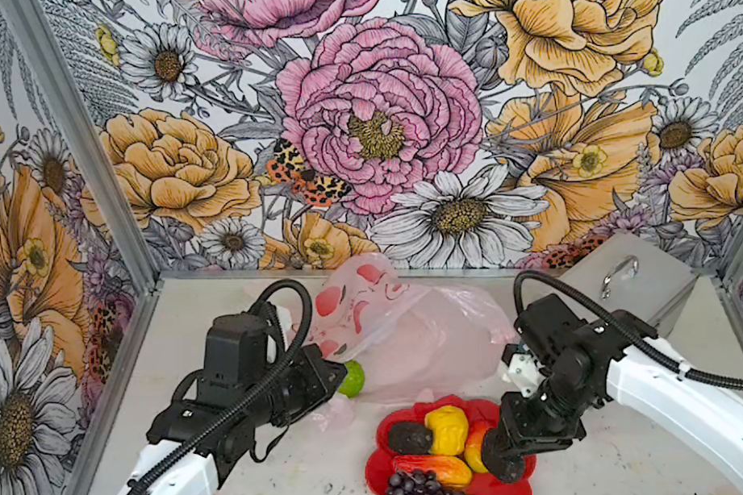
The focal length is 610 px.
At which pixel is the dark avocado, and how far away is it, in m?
(408, 438), 0.909 m
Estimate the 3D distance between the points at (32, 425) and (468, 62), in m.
0.863
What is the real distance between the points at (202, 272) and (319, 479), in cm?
57.5
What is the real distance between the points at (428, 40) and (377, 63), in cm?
8.6
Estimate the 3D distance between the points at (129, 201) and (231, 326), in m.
0.676
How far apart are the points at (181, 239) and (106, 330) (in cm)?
23.3
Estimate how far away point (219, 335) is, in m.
0.606
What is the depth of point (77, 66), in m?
0.956
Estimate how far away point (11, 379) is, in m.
0.864
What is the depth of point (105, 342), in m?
1.130
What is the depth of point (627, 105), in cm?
101.5
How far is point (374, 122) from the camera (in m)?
1.038
